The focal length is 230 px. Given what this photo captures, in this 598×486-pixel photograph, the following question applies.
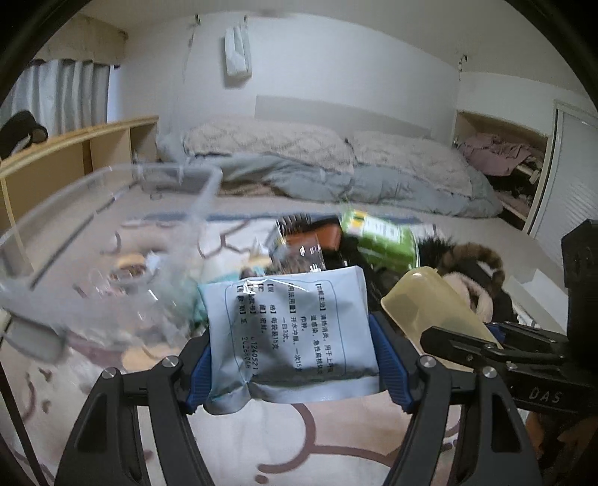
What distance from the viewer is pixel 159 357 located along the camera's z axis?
24.0 cm

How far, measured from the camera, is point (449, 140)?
49.18 inches

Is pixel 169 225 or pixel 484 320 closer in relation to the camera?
pixel 484 320

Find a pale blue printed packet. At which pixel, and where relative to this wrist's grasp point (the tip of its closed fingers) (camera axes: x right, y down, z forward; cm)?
[292,329], offset (-0.2, -0.4, -3.5)

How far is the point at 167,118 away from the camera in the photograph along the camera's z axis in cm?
95.1

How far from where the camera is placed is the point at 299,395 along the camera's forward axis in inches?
3.48

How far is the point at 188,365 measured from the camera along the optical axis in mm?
74

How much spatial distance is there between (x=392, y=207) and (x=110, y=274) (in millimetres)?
946

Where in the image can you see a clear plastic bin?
(112, 239)

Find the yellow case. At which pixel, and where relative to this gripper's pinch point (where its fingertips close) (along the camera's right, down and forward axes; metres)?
[430,303], offset (0.092, -0.003, 0.006)

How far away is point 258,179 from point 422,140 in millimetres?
960

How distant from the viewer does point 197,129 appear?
0.772 meters

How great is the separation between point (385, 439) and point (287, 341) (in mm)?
228

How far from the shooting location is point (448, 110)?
1.115m

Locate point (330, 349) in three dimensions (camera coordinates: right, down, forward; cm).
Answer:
(1.5, 4.0, 9.3)

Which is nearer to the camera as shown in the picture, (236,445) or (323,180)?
(236,445)

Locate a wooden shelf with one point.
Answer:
[75, 150]

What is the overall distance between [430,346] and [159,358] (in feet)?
0.982

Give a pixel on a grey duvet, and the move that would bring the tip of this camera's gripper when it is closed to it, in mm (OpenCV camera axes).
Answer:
(336,176), offset (155, -344, 707)

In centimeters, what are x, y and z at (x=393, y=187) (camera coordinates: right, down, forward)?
(40.5, -29.1, 86.9)

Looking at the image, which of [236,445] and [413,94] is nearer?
[236,445]

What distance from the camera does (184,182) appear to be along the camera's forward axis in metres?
0.393
